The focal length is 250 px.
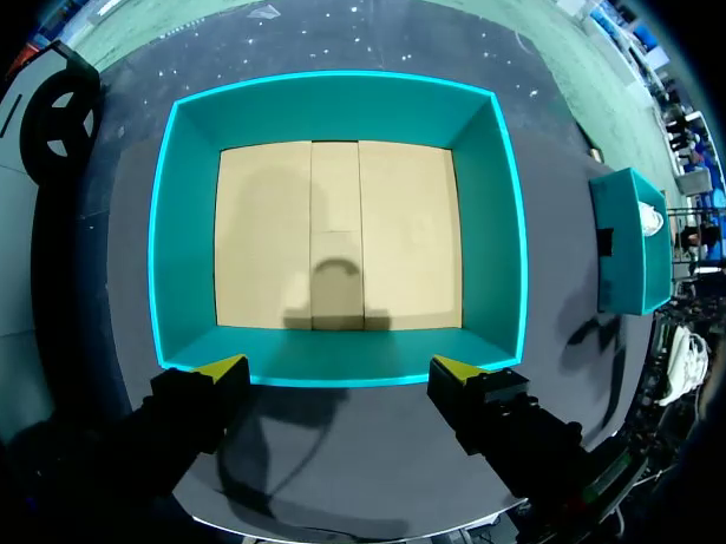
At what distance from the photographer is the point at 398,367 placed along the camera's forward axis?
0.217 metres

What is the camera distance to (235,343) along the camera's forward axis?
0.838 feet

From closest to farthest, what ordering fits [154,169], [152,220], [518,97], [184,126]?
[152,220], [184,126], [154,169], [518,97]

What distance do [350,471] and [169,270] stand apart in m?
0.421

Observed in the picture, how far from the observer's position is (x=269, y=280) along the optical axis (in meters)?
0.319

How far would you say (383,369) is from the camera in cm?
21.3

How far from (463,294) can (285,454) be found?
0.392 meters

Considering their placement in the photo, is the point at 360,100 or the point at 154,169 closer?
the point at 360,100

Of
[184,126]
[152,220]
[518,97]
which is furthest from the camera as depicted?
[518,97]

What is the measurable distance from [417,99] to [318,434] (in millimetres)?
483

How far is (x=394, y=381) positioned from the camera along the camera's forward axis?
0.650ft

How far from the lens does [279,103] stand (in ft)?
0.741

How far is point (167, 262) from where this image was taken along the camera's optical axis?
0.202m

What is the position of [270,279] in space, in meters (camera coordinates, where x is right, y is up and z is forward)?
(-0.123, -0.010, 0.319)

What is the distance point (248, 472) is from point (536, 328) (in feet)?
1.956

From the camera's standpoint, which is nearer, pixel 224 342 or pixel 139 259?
pixel 224 342

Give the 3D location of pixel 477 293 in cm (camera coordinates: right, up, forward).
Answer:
(14.8, -2.7, 29.8)

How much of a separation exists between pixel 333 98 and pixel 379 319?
280mm

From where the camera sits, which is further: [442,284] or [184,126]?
[442,284]

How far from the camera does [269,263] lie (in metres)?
0.319

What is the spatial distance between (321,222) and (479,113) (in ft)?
0.823

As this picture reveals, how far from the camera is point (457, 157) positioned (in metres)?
0.322

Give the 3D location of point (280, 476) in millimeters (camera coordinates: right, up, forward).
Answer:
(-146, -379, 328)
